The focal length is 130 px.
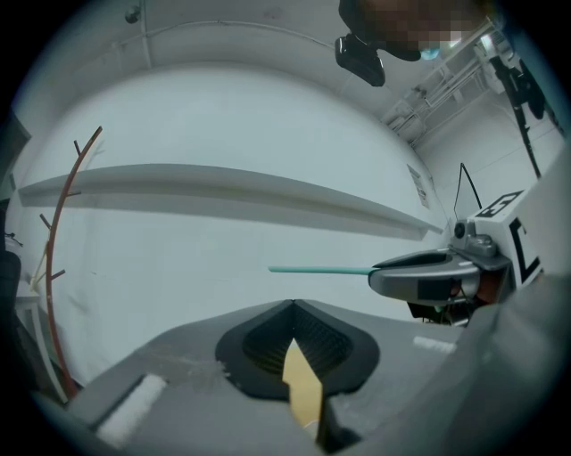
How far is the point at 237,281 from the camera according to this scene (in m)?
0.512

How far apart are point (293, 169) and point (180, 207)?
0.532 m

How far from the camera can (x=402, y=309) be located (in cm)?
77.1

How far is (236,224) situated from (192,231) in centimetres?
19.5

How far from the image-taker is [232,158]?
0.478 m

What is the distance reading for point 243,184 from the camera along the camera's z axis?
22.56 inches

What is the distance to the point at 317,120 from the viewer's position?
74.6 cm

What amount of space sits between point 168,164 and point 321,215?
0.755 meters

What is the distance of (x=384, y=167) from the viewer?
867 mm

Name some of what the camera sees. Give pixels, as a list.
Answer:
- straw (318, 270)

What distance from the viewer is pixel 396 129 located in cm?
137.1

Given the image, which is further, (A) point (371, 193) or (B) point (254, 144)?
(A) point (371, 193)

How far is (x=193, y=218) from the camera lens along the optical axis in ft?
1.688

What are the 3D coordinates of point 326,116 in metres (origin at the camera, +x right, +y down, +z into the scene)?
(0.299, -0.856, 0.811)

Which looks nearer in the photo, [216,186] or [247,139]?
[247,139]

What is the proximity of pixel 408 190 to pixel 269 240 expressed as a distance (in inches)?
49.59

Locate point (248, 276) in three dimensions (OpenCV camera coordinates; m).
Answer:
(-0.160, 0.194, 0.532)

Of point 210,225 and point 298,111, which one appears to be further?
point 298,111
